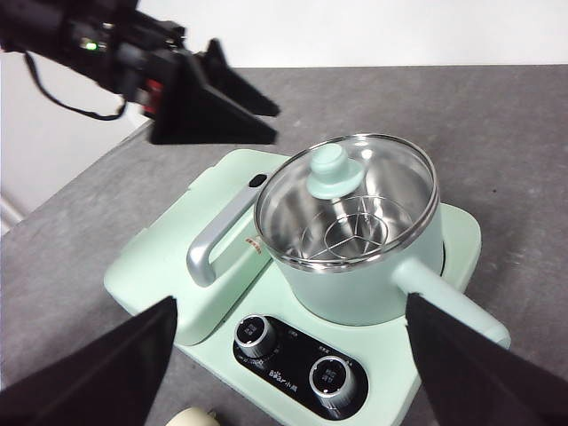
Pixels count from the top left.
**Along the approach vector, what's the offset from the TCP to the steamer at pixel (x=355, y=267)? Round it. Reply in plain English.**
Still 15 cm.

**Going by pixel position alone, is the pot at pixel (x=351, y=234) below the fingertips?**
No.

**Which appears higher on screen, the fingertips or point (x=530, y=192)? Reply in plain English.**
Point (x=530, y=192) is higher in the camera image.

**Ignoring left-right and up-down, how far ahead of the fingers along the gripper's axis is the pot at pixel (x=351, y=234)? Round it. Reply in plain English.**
Around 23 cm to go.

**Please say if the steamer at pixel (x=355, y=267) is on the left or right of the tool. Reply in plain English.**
Right, as far as I can tell.

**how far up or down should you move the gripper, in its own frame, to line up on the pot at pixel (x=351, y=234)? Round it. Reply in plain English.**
The up/down move of the end effector in its own frame that lines it up with the pot at pixel (x=351, y=234) is 8 cm down.

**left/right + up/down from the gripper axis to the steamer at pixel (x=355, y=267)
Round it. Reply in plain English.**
It's 5 cm to the right and 7 cm down.

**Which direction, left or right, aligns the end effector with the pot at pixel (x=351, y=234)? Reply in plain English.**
Confirmed: right.

